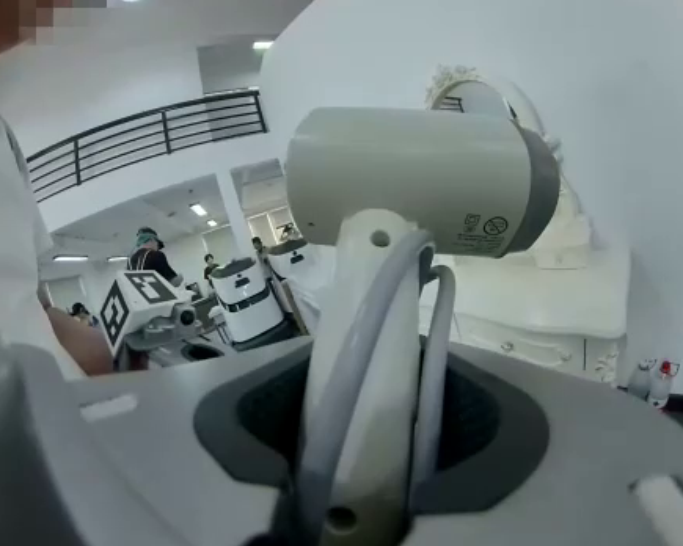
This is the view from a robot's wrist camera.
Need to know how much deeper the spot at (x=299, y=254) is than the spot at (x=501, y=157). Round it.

Something like 303 cm.

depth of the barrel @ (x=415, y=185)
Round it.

Looks like 9 cm.

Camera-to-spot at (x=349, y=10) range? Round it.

Estimated at 95 cm.

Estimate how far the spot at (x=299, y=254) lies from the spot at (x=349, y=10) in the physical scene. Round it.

Close to 265 cm.

